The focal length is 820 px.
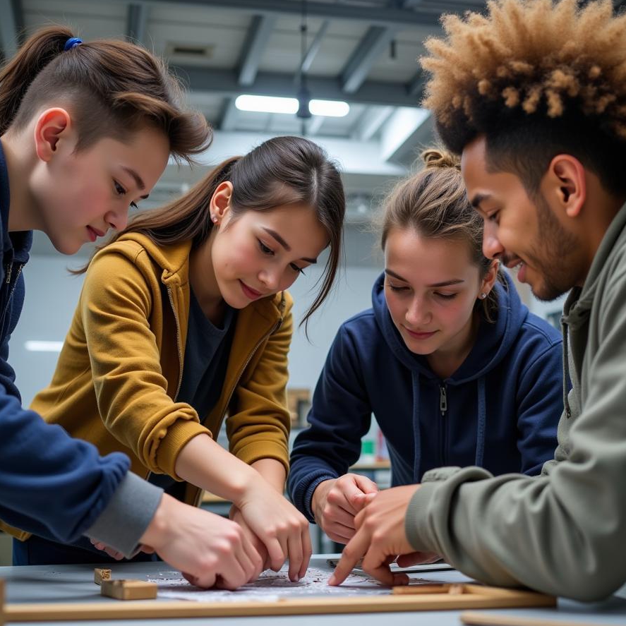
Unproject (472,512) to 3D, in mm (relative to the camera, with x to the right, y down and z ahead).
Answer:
(190, 236, 977)

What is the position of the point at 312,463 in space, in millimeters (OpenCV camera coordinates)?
(-1, 314, 1720)

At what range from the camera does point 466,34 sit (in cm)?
119

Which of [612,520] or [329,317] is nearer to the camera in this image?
[612,520]

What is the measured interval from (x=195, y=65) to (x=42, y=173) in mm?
4473

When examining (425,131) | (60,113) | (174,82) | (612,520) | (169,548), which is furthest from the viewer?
(425,131)

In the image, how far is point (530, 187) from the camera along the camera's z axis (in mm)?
1140

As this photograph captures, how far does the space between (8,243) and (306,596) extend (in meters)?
0.72

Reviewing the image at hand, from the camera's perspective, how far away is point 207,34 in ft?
16.8

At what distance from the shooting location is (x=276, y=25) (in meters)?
5.01

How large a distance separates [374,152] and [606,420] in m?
5.98

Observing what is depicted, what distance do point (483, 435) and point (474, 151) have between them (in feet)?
2.32

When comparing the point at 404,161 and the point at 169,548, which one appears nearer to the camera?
the point at 169,548

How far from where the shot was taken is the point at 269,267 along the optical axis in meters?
1.54

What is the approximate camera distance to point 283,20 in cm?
494

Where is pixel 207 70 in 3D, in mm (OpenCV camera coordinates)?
(-715, -1650, 5549)

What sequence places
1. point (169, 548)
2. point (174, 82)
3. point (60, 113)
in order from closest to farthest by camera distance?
point (169, 548) < point (60, 113) < point (174, 82)

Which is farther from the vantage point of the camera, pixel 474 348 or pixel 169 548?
pixel 474 348

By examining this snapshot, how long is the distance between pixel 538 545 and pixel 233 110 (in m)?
5.53

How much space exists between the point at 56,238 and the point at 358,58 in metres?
4.28

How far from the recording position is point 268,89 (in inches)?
223

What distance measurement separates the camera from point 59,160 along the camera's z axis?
4.35 feet

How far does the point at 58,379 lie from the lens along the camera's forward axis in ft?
5.23
